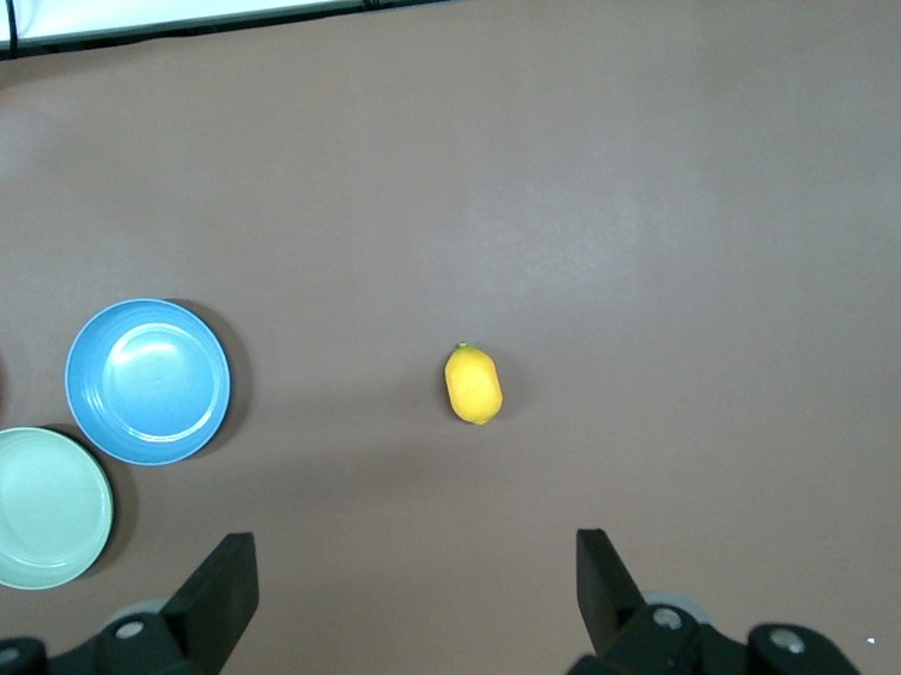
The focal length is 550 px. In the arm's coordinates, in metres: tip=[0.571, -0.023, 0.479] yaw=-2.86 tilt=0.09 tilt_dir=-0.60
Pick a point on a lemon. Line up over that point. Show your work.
Lemon: pixel (470, 373)
Spot straight below the gripper: (464, 378)
Gap right in the picture ≈ 0.008 m
Gap up in the picture ≈ 0.005 m
Picture right, in the arm's axes = (cos(yaw), sin(yaw)) = (cos(-2.86), sin(-2.86)) = (-0.961, -0.278)
Picture up, in the arm's axes = (-sin(yaw), cos(yaw)) = (0.278, -0.961)
Move = gap right · picture right + gap up · picture up = 0.008 · (-0.961, -0.278) + 0.005 · (0.278, -0.961) = (-0.006, -0.007) m
Goal = tip + move = (0.571, -0.023) + (-0.006, -0.007) = (0.565, -0.030) m
Distance to move = √((-0.006)² + (-0.007)²) = 0.009 m
Lined up already (within 0.02 m)? 0.009 < 0.02, so yes
